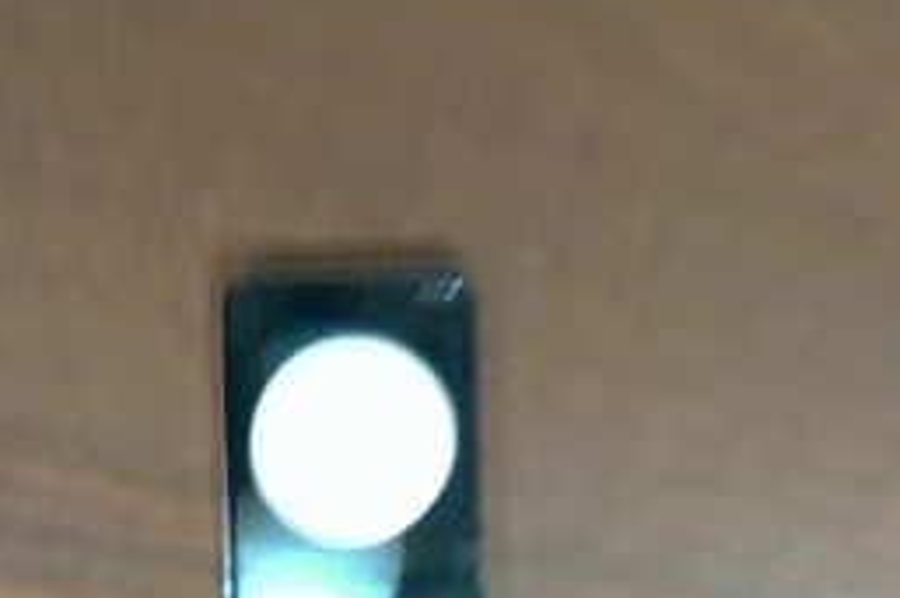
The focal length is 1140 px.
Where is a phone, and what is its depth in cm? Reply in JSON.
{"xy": [351, 417], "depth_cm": 32.0}
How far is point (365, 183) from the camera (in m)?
0.32
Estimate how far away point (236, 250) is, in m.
0.32
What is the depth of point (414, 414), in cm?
32.1
